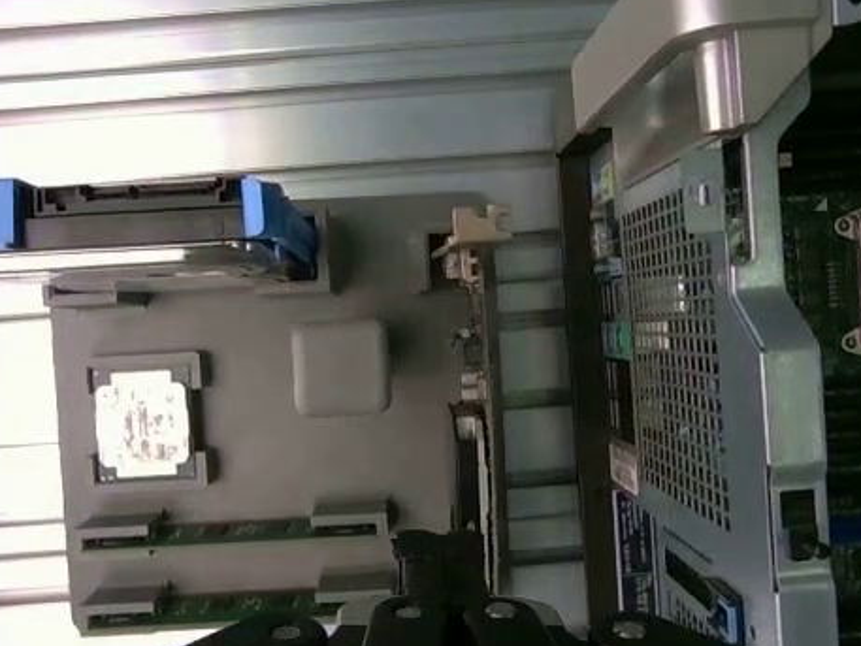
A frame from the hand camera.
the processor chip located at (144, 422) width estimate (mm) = 44
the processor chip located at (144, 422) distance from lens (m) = 0.348
